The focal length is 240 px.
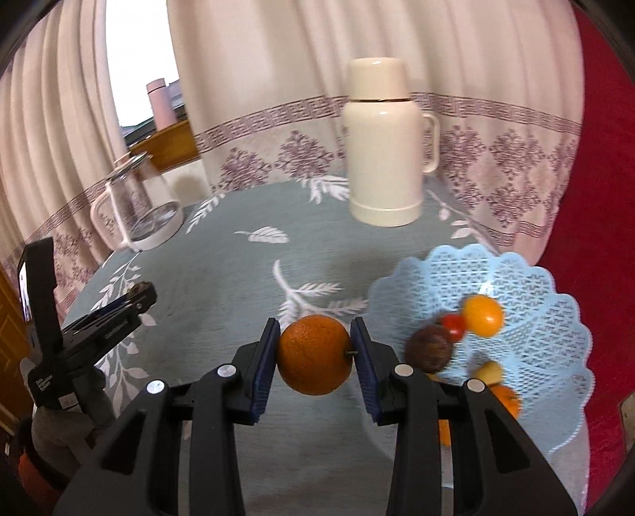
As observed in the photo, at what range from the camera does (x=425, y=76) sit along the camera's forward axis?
39.9 cm

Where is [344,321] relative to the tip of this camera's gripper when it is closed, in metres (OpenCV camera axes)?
(0.028, 0.023, 0.108)

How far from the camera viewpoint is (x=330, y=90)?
0.438m

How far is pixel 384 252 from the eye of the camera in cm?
30.6

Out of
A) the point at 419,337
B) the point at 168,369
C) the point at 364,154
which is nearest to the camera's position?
the point at 419,337

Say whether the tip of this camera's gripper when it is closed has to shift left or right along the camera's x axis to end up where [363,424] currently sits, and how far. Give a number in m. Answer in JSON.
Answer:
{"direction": "right", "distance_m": 0.036}

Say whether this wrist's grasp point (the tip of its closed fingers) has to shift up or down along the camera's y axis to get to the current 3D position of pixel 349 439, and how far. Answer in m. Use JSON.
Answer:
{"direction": "down", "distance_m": 0.099}

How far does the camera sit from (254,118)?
1.601 ft

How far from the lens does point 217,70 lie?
393 mm

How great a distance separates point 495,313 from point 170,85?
0.883m

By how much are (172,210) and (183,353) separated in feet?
1.148

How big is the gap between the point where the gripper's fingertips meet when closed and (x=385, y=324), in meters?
0.089

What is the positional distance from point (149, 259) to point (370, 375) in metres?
0.477

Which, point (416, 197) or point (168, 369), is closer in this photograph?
point (168, 369)

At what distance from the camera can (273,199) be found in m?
0.473

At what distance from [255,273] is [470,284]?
10.09 inches

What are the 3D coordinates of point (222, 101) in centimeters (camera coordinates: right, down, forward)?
(-21.3, -36.7, 44.5)

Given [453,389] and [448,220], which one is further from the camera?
[448,220]

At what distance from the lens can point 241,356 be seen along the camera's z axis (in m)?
0.088

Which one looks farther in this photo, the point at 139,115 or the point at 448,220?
the point at 139,115

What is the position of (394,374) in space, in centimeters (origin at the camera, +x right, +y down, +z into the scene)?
(2.7, 3.8, 7.4)

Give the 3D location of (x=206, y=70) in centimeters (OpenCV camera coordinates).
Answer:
(-24.5, -42.9, 38.4)

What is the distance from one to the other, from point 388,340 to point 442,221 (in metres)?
0.230

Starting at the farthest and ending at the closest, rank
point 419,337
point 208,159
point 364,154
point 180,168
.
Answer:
1. point 180,168
2. point 208,159
3. point 364,154
4. point 419,337

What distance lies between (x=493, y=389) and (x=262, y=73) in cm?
63.7

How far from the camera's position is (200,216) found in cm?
48.6

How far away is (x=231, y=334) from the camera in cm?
24.7
